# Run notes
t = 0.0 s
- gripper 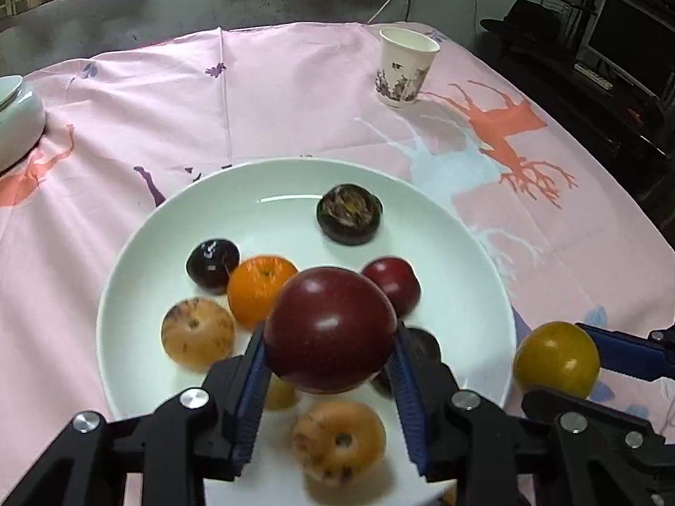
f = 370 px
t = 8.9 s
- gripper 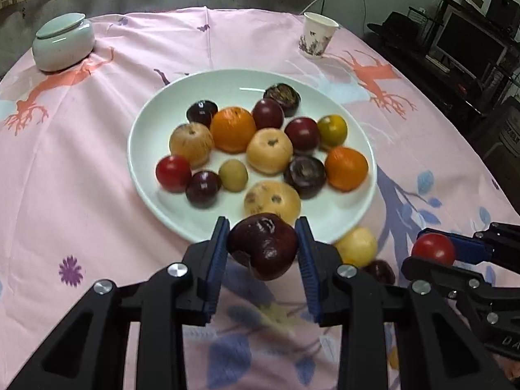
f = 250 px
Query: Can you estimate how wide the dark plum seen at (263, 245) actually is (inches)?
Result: Around 1.2 inches
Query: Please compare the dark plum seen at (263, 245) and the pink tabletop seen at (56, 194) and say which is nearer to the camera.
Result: The dark plum
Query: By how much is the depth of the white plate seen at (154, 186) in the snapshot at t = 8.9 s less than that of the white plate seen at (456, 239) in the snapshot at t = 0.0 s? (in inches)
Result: 2.0 inches
